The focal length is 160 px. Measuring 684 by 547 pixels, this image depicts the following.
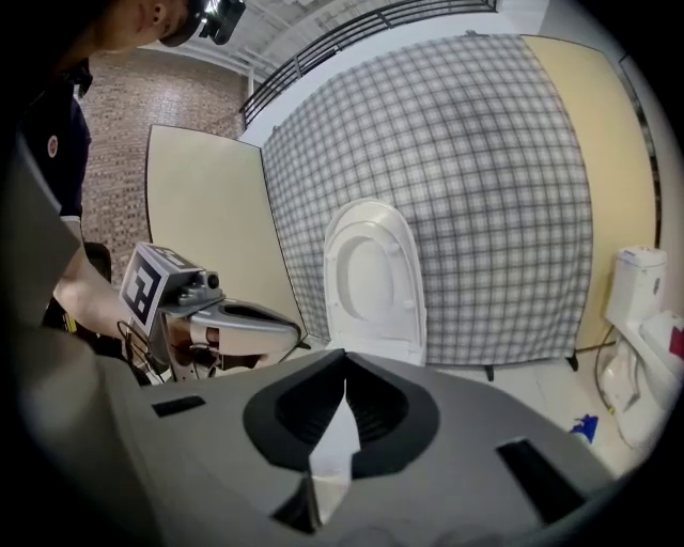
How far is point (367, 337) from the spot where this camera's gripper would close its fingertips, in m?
0.518

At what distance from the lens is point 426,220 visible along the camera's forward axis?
2.007 ft

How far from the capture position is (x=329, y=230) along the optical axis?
2.088 feet

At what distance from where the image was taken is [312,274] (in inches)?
42.97

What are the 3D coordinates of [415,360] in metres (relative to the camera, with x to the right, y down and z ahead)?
(0.230, 0.284, 0.450)

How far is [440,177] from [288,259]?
1.101 metres

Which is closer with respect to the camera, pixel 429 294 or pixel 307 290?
pixel 429 294

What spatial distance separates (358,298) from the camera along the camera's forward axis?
0.625m

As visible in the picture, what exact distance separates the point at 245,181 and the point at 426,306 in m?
1.427

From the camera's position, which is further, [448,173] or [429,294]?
[429,294]

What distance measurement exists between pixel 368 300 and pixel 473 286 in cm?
47.3

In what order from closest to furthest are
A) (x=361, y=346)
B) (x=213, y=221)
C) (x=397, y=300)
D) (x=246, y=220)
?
(x=397, y=300), (x=361, y=346), (x=213, y=221), (x=246, y=220)

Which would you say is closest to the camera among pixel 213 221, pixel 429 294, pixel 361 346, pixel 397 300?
pixel 397 300

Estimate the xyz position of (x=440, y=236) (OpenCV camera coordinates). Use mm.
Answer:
(407, -146, 601)

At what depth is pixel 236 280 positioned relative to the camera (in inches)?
37.76

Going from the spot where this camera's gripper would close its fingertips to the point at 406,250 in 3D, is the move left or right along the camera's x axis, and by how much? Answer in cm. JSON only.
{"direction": "right", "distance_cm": 19.4}

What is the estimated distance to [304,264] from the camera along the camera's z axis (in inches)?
43.98

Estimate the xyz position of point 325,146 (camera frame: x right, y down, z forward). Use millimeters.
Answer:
(-95, -678, 742)

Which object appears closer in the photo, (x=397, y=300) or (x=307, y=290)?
(x=397, y=300)

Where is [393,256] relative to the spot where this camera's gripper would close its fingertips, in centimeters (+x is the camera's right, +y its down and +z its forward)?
(16.2, -9.8, 36.8)

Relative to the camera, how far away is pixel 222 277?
2.886ft

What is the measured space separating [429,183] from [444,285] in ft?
1.459

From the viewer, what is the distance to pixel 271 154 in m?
1.004

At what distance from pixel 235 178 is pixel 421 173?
1168 millimetres

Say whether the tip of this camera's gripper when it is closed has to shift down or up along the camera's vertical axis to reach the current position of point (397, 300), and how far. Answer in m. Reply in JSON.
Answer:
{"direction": "down", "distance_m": 0.039}

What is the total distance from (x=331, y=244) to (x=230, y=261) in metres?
0.773

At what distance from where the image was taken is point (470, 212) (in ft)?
1.690
